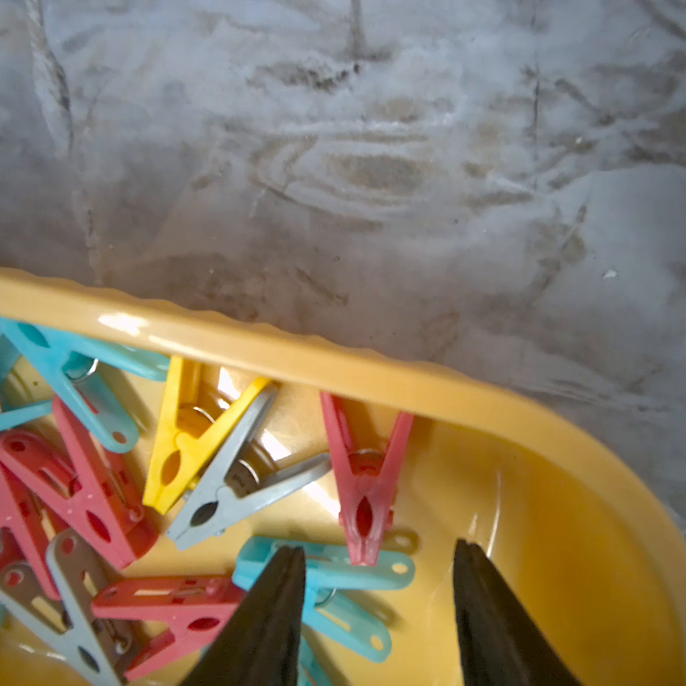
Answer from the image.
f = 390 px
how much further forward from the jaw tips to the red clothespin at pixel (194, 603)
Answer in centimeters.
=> 1.5 centimeters
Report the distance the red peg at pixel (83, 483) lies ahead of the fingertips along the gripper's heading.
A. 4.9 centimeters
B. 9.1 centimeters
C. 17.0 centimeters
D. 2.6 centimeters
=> D. 2.6 centimeters
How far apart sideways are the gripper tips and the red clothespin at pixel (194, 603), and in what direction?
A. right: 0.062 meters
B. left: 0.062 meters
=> B. left: 0.062 meters
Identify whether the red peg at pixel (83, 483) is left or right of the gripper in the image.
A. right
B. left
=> B. left
